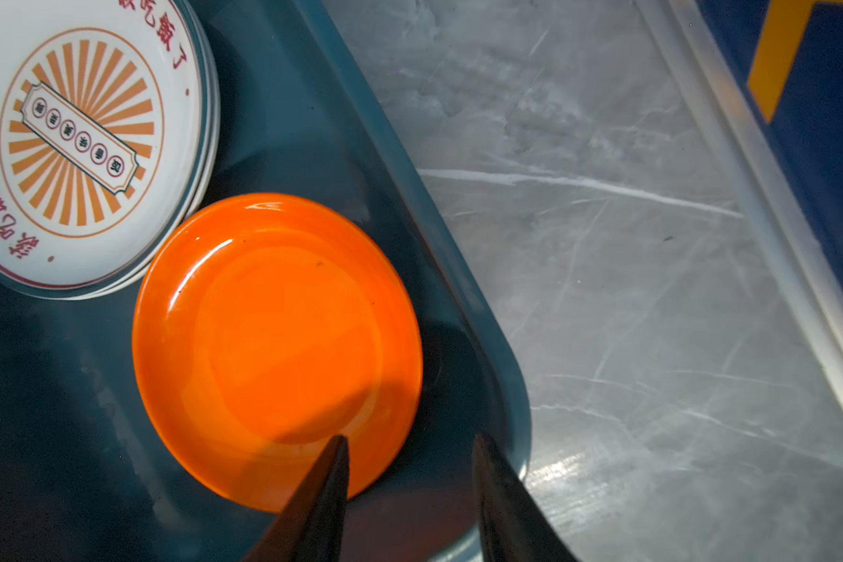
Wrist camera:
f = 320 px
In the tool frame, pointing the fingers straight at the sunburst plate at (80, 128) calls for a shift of 19.0 cm to the left and 7.5 cm up.
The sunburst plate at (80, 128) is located 24.3 cm from the end effector's fingertips.
